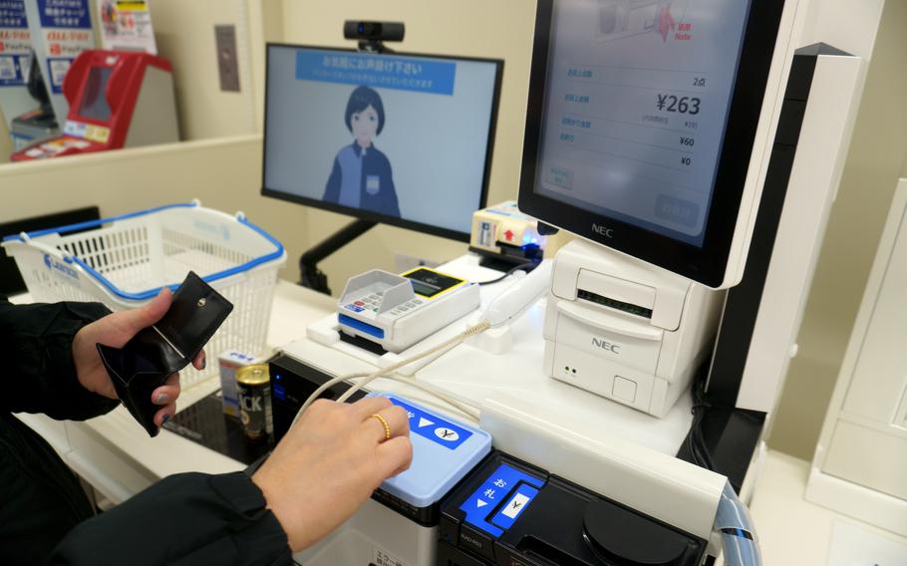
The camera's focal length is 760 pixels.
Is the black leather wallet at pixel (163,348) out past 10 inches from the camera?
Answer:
Yes
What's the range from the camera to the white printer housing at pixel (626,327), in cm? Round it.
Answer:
Estimated at 73 centimeters.
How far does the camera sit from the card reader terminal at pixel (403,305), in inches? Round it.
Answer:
Maybe 35 inches.
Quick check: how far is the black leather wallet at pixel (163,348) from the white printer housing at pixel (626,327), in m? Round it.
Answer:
Around 0.49 meters.
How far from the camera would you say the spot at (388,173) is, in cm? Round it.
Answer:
Roughly 126 centimeters from the viewpoint.
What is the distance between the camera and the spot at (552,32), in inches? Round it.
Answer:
Somewhere near 31 inches.
